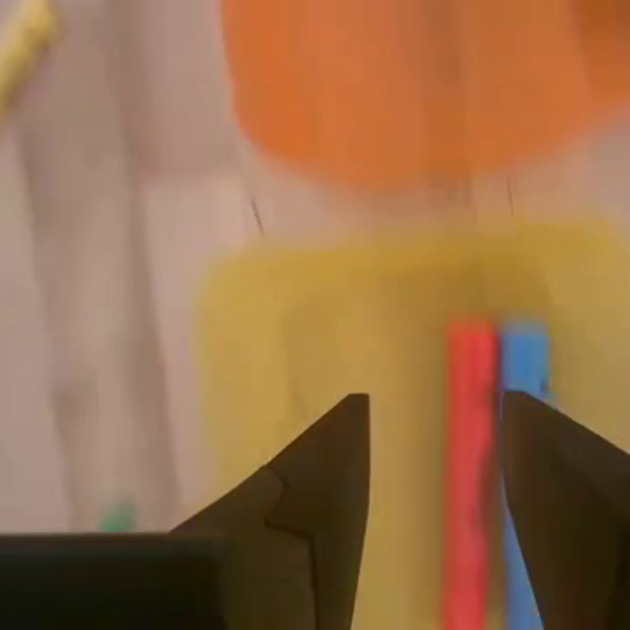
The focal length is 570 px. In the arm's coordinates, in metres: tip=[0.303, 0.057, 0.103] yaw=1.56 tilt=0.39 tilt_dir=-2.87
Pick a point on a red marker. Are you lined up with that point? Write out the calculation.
Red marker: pixel (469, 459)
Spot straight below the gripper: (446, 373)
Offset right in the image ~ 0.008 m
Offset up in the image ~ -0.031 m
Image right, in the arm's axes = (cos(yaw), sin(yaw)) = (cos(1.56), sin(1.56)) = (0.011, 1.000)
Image up, in the arm's axes = (-sin(yaw), cos(yaw)) = (-1.000, 0.011)
Move = offset right * image right + offset up * image up = 0.008 * (0.011, 1.000) + (-0.031) * (-1.000, 0.011) = (0.031, 0.008) m
Target = tip + move = (0.303, 0.057) + (0.031, 0.008) = (0.334, 0.065) m
Length of the move = sqrt(0.031**2 + 0.008**2) = 0.032 m
Lined up (within 0.02 m)? 0.032 >= 0.02, so no
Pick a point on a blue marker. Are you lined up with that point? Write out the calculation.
Blue marker: pixel (525, 378)
Spot straight below the gripper: (446, 373)
Offset right in the image ~ 0.029 m
Offset up in the image ~ -0.001 m
Image right, in the arm's axes = (cos(yaw), sin(yaw)) = (cos(1.56), sin(1.56)) = (0.011, 1.000)
Image up, in the arm's axes = (-sin(yaw), cos(yaw)) = (-1.000, 0.011)
Move = offset right * image right + offset up * image up = 0.029 * (0.011, 1.000) + (-0.001) * (-1.000, 0.011) = (0.001, 0.029) m
Target = tip + move = (0.303, 0.057) + (0.001, 0.029) = (0.304, 0.086) m
Length of the move = sqrt(0.001**2 + 0.029**2) = 0.029 m
Lined up (within 0.02 m)? 0.029 >= 0.02, so no
